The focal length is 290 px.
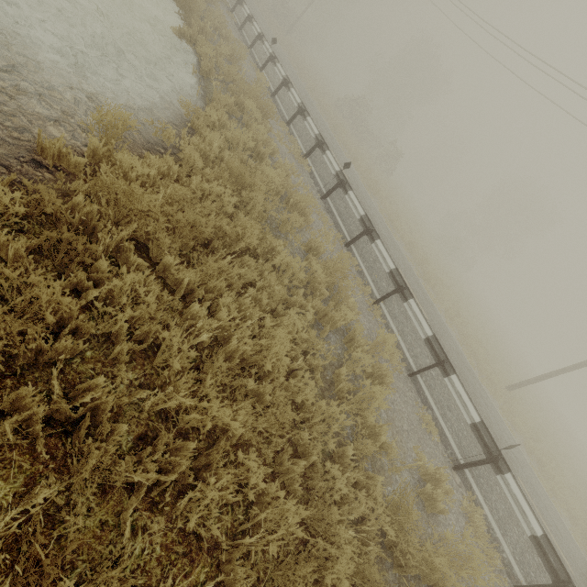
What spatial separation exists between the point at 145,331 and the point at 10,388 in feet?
3.27

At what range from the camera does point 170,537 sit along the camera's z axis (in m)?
2.28

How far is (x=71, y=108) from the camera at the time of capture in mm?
4004

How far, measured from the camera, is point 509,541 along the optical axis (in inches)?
235

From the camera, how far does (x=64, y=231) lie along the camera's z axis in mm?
2557

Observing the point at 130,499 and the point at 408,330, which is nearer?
the point at 130,499

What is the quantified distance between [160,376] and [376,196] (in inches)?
823

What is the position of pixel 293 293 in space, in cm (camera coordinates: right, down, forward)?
(1, 1, 530)

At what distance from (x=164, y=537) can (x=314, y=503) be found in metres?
1.56

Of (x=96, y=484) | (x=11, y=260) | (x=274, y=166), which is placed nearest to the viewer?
(x=96, y=484)

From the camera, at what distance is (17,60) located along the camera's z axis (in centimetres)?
380

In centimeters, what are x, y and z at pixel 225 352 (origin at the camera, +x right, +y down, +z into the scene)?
(-80, 69, 342)

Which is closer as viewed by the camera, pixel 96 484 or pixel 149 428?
pixel 96 484

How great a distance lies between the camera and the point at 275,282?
4598 mm

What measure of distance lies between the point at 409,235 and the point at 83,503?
22162 mm

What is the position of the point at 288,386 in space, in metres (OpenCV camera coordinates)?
(-0.07, 1.21, 3.82)

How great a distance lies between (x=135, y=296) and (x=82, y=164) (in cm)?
176

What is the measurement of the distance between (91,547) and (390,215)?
20076 millimetres

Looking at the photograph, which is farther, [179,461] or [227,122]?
[227,122]

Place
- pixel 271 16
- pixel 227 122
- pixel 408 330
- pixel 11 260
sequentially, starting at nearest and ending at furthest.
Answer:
pixel 11 260
pixel 227 122
pixel 408 330
pixel 271 16

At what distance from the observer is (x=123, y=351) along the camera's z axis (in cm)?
259
